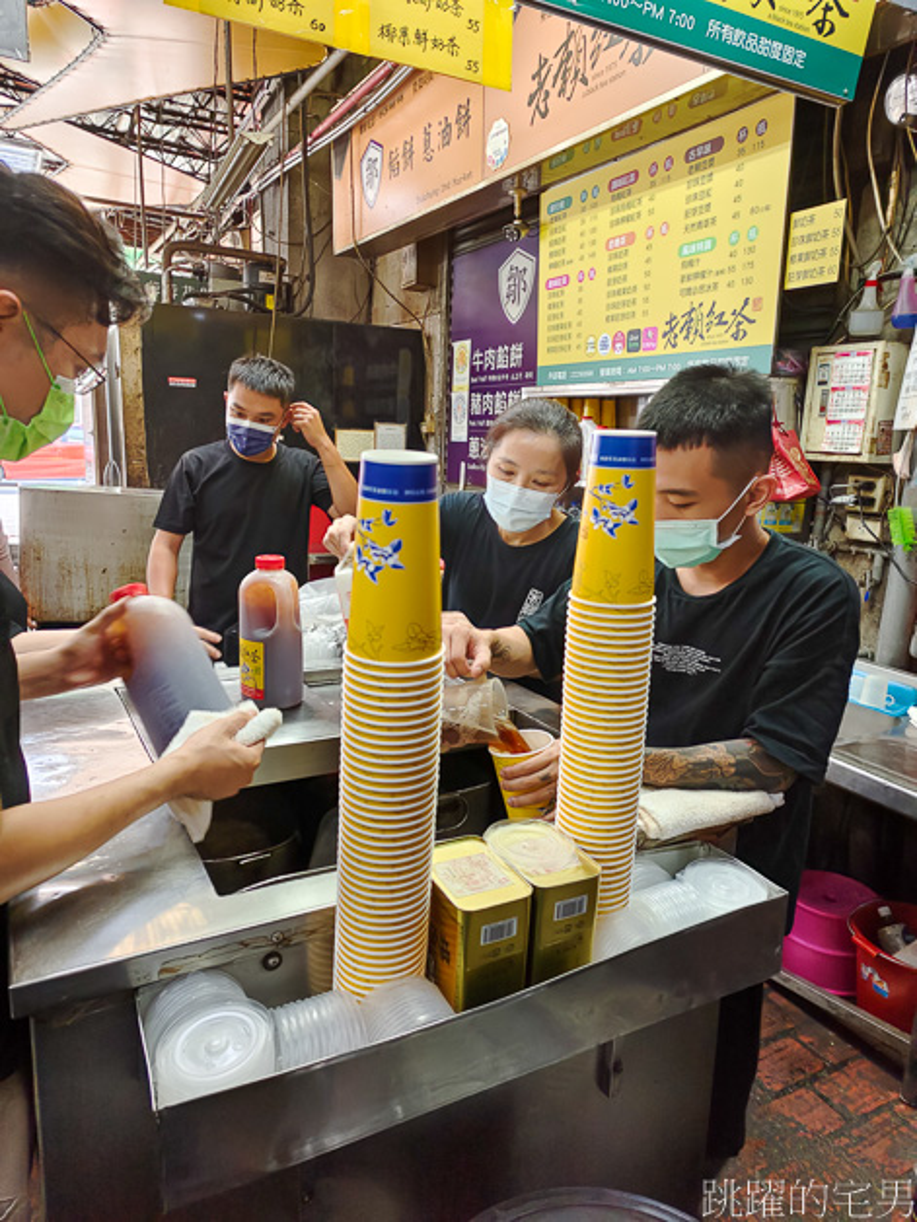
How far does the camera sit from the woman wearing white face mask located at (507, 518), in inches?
76.8 in or so.
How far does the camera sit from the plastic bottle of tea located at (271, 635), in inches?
56.0 in or so.
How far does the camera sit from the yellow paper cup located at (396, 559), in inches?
31.7 in or so.
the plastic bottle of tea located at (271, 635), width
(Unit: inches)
Close to 3.7 in.
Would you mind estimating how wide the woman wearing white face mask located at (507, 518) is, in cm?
Around 49.1 cm, I'd say.
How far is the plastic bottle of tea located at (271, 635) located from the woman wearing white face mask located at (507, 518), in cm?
They're about 69.6 cm apart.
